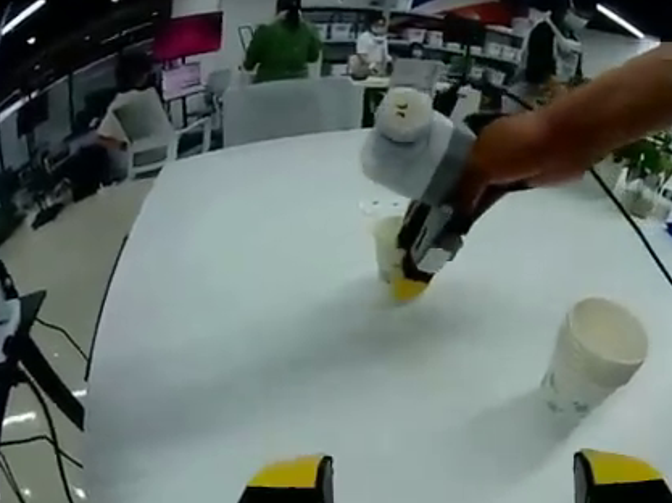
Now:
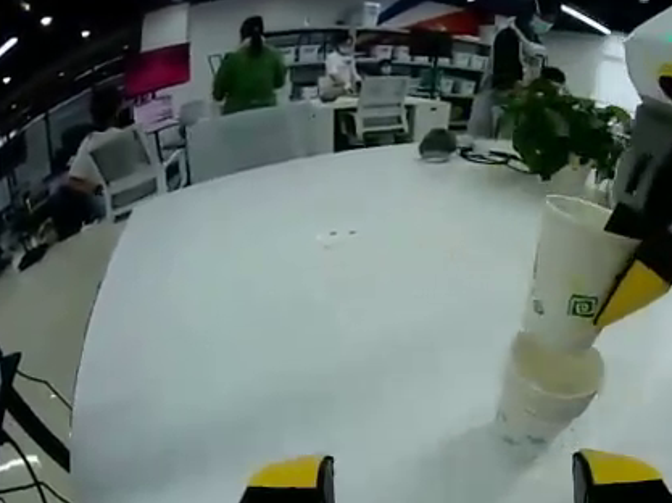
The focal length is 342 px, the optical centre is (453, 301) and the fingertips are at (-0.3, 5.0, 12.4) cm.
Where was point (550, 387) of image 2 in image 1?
[602, 349]
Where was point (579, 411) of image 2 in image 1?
[625, 379]
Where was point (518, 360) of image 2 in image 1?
[572, 319]
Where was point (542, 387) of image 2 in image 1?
[595, 348]
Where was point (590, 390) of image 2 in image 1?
[638, 359]
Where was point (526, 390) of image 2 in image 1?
[578, 351]
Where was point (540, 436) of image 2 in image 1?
[586, 402]
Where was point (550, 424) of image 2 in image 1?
[599, 388]
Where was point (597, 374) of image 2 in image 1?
[643, 345]
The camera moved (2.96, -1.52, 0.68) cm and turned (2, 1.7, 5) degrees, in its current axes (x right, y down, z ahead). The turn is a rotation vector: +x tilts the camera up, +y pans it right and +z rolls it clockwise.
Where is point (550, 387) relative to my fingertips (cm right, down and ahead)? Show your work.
In image 1: (602, 349)
Lens distortion: too large to triangulate
Depth by eye ~ 22.9 cm
Right of the camera ~ 6.9 cm
Down from the camera ~ 6.0 cm
Offset = (right, down, depth) - fingertips = (6.9, 6.0, 22.9) - (-0.3, 5.0, 12.4) = (7.2, 1.0, 10.5) cm
If I closed now, would that point be between the fingertips? no
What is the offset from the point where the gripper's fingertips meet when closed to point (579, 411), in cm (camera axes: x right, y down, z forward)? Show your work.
In image 1: (625, 379)
Lens distortion: too large to triangulate
Depth by eye ~ 24.0 cm
Right of the camera ~ 9.7 cm
Down from the camera ~ 8.4 cm
Offset = (right, down, depth) - fingertips = (9.7, 8.4, 24.0) - (-0.3, 5.0, 12.4) = (10.0, 3.4, 11.6) cm
If I closed now, would that point be between the fingertips? no
